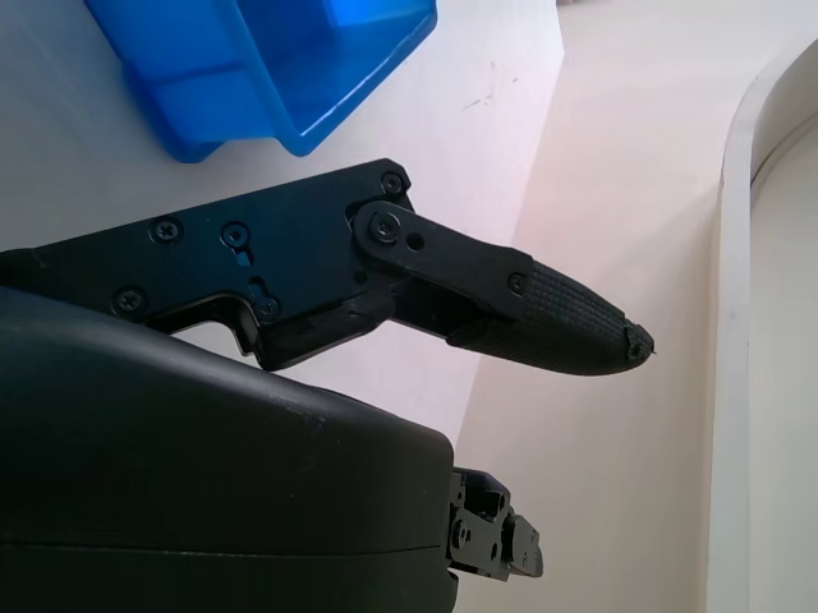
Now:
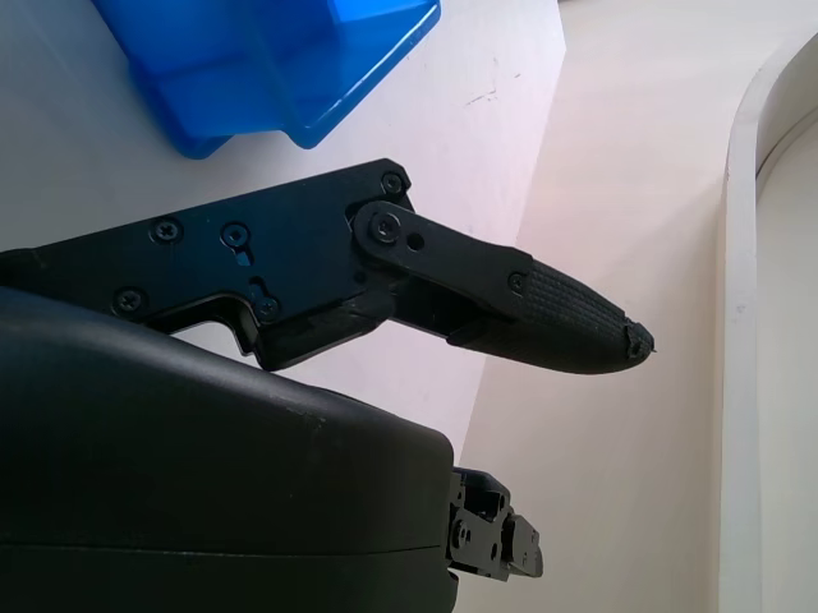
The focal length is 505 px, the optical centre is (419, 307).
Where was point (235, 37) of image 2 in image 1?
[229, 44]
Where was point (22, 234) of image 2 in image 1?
[13, 238]
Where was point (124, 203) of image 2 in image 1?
[117, 207]
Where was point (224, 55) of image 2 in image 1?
[218, 62]
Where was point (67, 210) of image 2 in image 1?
[59, 214]
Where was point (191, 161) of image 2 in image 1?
[184, 165]
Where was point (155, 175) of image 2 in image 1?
[149, 179]
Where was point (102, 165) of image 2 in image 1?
[96, 169]
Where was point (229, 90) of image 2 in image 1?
[223, 96]
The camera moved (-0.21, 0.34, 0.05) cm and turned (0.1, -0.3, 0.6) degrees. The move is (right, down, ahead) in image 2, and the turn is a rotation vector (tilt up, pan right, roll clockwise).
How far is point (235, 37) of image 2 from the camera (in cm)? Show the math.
In image 1: (229, 44)
Lens distortion: small
With the camera's turn undone = (229, 44) rotated by (-0.1, 0.3, -0.6) degrees = (229, 48)
Shift in y = 48 - 37 = 11 px
Pixels from centre = 48 - 307 = -259 px
Depth = (focal length · move down - pixels from centre · move ahead) / shift = (505 · 0.34 - (-259) · 0.05) / 11 = (171.7 - (-12.95)) / 11 = 184.65 / 11 = 16.8 cm
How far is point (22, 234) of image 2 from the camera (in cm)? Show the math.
In image 1: (13, 238)
Lens distortion: small
With the camera's turn undone = (13, 238) rotated by (-0.1, 0.3, -0.6) degrees = (17, 243)
Shift in y = 243 - 234 = 9 px, too small to triangulate
Estimated depth ≈ 18.1 cm
